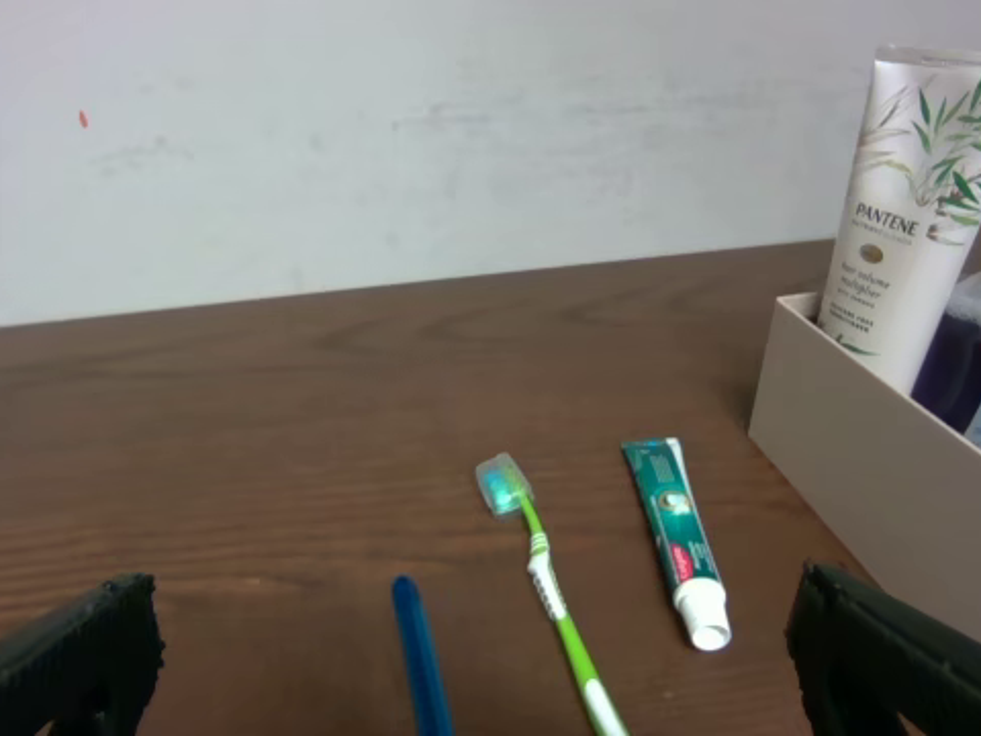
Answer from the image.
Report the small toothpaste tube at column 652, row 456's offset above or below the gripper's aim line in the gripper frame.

Move 133 mm down.

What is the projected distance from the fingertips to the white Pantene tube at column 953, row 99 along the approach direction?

Still 209 mm.

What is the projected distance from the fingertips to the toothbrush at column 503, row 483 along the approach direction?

Still 228 mm.

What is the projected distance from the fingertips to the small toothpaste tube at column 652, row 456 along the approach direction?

Still 238 mm.

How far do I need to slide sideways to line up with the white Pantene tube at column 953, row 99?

194 mm right or so.

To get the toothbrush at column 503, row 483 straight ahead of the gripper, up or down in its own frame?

It's down.

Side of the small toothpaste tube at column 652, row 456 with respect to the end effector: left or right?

Right, as far as I can tell.

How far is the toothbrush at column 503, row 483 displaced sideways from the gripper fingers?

23 mm right, approximately.

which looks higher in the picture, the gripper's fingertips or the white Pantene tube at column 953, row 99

In the picture, the white Pantene tube at column 953, row 99 appears higher than the gripper's fingertips.

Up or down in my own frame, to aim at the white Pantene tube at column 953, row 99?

Should be up.

